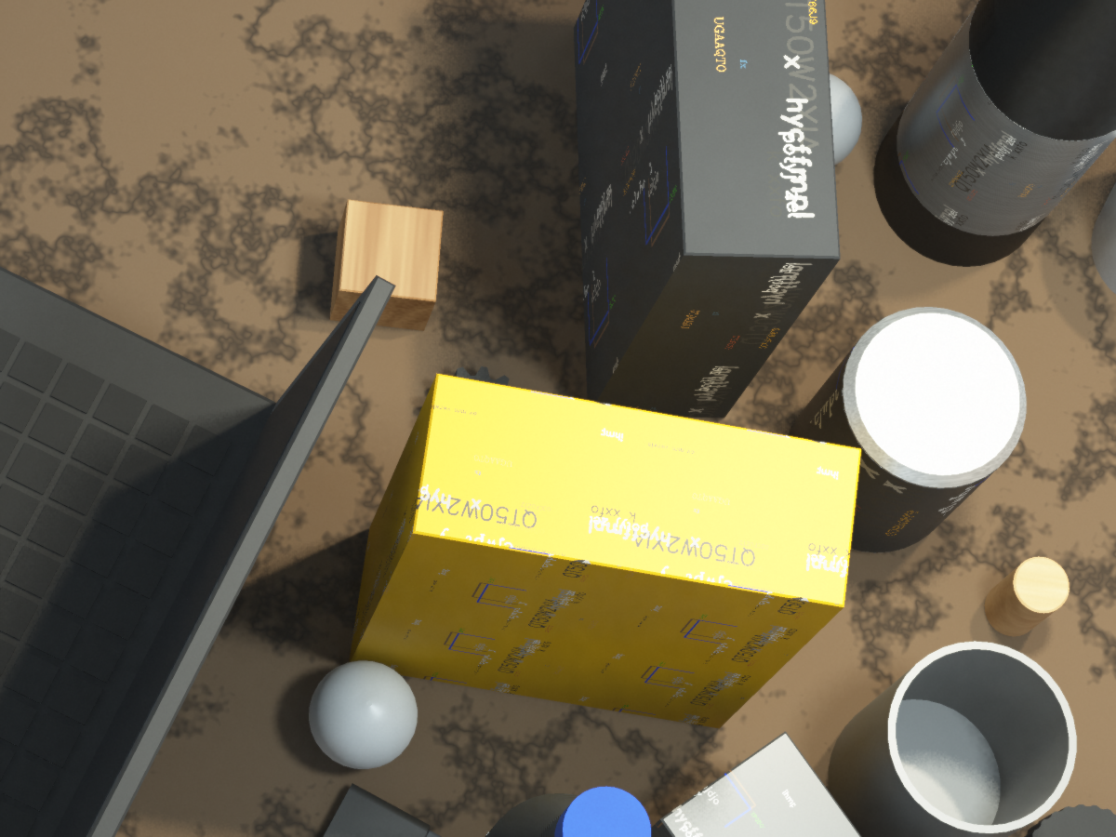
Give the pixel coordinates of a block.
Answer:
(391, 256)

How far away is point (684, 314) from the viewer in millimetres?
1317

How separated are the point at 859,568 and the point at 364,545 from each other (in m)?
0.207

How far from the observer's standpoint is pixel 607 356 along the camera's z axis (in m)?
1.399

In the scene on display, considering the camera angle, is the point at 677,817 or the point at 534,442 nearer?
the point at 534,442

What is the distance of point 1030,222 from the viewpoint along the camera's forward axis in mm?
1448

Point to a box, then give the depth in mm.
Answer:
(602, 552), 1204 mm

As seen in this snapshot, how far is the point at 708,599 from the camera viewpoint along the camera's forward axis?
122.7 cm

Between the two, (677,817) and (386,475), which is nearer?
(677,817)

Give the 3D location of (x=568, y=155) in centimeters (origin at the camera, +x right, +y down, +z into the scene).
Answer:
(0.5, -11.2, 147.5)

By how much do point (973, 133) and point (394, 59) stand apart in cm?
25.7

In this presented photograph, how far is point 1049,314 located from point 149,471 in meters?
0.393

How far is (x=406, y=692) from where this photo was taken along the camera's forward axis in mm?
1362

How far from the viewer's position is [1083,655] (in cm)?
144.9

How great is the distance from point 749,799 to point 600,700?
0.309 feet

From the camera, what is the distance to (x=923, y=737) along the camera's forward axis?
1423 millimetres

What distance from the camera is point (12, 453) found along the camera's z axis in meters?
1.387

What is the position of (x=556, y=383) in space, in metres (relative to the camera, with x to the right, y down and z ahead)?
(-0.001, -0.015, 1.445)

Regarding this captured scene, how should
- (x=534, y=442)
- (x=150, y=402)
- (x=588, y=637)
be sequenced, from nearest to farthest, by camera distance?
(x=534, y=442), (x=588, y=637), (x=150, y=402)
